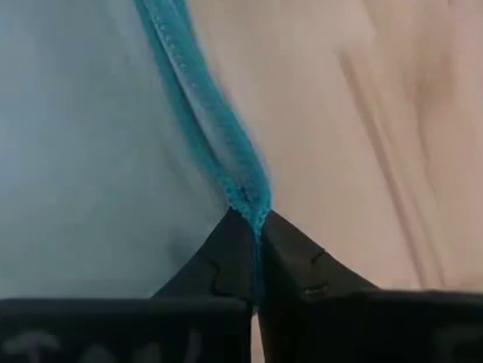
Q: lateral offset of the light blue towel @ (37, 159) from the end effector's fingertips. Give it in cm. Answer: 6.9cm left
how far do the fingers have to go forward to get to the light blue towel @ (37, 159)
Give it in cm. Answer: approx. 2.6cm
